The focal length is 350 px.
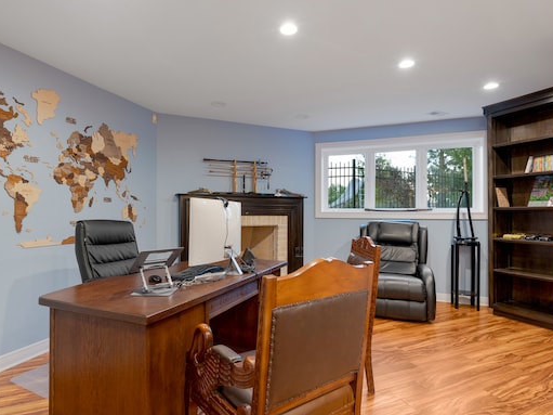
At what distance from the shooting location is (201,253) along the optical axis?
1.95 metres

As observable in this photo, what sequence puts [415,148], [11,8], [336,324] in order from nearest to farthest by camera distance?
[336,324]
[11,8]
[415,148]

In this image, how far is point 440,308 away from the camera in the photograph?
4.36 metres

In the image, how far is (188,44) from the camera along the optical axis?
2.55 meters

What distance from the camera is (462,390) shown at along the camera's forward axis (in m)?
2.34

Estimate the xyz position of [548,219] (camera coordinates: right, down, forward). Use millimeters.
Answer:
(2938, 131, 4014)

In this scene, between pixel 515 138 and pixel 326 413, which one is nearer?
pixel 326 413

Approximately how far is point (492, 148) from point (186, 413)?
13.9 ft

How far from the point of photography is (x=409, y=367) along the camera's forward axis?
8.77 feet

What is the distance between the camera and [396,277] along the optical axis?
12.8 ft

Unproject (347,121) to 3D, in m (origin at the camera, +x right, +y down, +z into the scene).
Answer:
(0.93, -1.12, 4.70)

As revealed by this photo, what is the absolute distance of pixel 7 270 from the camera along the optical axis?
2.51 meters

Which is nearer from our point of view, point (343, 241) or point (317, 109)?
point (317, 109)

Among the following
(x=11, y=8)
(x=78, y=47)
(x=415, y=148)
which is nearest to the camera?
(x=11, y=8)

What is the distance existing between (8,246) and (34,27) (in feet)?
5.14

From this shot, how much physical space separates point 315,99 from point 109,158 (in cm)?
223

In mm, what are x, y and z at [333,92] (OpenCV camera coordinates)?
(570, -1153, 3600)

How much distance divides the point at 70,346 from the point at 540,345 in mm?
3677

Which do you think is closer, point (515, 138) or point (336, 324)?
point (336, 324)

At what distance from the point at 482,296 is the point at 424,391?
2.70m

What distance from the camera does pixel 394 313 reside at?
3833 millimetres

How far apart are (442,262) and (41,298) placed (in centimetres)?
450

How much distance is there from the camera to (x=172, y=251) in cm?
195
